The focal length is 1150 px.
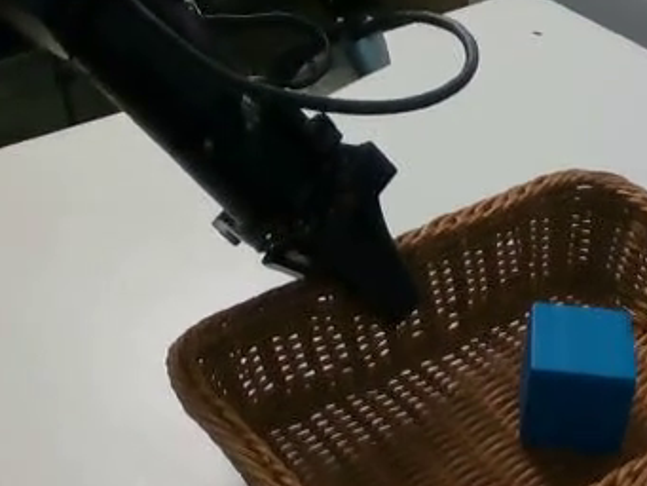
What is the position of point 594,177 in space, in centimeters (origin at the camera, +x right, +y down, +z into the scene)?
(15.7, -3.8, 66.8)

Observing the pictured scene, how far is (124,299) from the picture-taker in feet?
2.335

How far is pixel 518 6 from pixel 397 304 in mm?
526

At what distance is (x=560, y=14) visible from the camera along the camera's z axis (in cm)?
102.2

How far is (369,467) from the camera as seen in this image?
1.888 feet

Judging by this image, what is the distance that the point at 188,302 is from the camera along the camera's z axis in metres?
0.705

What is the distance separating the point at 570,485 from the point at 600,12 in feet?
2.118

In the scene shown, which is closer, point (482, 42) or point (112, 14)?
point (112, 14)

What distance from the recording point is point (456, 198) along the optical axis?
2.590 ft

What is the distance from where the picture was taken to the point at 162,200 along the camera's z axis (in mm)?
802

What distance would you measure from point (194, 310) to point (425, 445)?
18.3 cm

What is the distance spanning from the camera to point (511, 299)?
2.192 feet

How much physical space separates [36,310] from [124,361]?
0.077 m

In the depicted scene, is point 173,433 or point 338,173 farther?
point 173,433

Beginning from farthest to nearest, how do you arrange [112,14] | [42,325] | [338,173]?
[42,325]
[338,173]
[112,14]

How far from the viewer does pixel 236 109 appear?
1.669 ft

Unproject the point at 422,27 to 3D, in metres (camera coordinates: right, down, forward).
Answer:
(0.085, -0.185, 1.008)

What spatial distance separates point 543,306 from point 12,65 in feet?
7.749

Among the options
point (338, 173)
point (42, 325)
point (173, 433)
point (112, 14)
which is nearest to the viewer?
point (112, 14)

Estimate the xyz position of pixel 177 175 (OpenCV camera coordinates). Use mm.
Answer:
(-103, -47, 826)

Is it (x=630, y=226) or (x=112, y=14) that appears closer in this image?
(x=112, y=14)

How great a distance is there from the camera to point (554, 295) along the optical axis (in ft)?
2.243

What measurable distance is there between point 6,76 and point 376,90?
1959 mm
